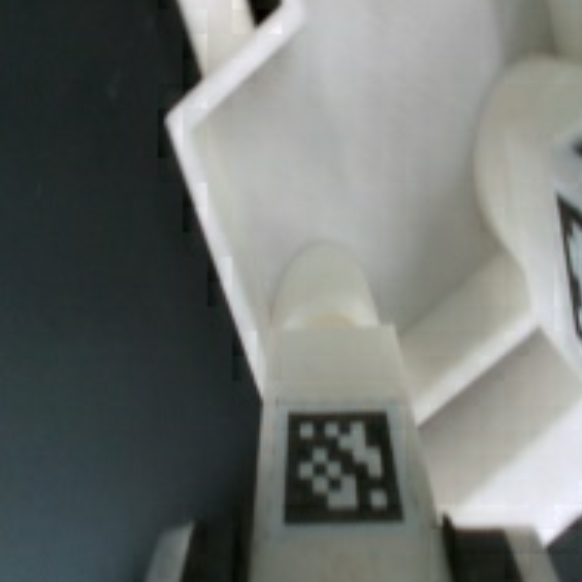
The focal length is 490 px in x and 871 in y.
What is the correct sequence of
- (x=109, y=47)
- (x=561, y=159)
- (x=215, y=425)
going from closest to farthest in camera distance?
(x=561, y=159) < (x=109, y=47) < (x=215, y=425)

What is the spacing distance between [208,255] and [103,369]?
0.040 metres

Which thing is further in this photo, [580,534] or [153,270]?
[580,534]

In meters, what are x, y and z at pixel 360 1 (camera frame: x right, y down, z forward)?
(0.019, -0.045, 0.136)

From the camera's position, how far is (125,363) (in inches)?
6.15

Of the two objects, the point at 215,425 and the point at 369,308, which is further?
the point at 215,425

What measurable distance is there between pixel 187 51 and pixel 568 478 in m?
0.127

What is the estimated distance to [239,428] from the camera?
16.1 cm

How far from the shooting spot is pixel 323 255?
0.478ft

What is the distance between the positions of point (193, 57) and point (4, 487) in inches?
3.99

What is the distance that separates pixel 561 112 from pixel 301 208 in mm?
70

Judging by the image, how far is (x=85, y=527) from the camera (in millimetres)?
167

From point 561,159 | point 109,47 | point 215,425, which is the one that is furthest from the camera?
point 215,425

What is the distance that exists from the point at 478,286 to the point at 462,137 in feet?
0.083

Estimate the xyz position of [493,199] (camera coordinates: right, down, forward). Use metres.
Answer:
(0.056, -0.014, 0.134)

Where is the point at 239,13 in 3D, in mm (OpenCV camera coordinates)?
(-13, -39, 123)

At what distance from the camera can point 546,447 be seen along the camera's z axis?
0.442ft

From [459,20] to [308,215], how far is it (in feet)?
0.174

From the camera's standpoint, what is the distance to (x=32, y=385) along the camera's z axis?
15.7 centimetres

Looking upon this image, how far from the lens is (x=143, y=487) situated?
6.47 inches

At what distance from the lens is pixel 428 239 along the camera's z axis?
149 mm

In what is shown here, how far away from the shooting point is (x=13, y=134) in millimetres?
143

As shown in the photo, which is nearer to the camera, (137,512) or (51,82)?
(51,82)
